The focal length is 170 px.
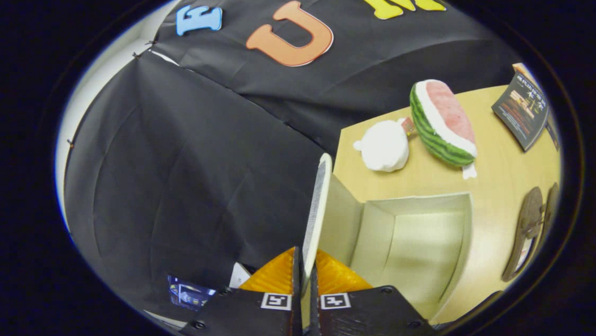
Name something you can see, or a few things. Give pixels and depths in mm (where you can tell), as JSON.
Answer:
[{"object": "table", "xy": [500, 180]}, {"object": "dark booklet", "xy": [522, 111]}, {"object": "watermelon-slice plush", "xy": [443, 124], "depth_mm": 260}, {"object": "white plush", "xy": [384, 146], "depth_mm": 404}, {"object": "pale storage box", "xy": [416, 239], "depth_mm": 291}]

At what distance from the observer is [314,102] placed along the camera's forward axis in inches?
30.20

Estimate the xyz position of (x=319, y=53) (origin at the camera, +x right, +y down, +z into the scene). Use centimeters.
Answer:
(7.2, -51.1, 50.9)

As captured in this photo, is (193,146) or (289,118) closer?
(193,146)

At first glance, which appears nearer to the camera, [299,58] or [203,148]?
[299,58]

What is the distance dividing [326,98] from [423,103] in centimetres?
48.7

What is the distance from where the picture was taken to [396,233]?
339 millimetres

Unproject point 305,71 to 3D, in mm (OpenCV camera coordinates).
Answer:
(25, -469, 610)

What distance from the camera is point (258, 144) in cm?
87.4

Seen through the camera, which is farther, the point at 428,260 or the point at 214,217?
the point at 214,217

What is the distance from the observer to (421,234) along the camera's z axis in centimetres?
28.7

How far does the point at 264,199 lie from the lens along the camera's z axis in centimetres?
91.1

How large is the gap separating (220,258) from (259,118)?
94.0 centimetres

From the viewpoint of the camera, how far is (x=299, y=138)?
3.176ft

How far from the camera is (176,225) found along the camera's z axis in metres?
0.665

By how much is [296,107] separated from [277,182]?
47.3 cm

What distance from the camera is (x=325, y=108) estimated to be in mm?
781

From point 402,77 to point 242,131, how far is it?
2.605 ft
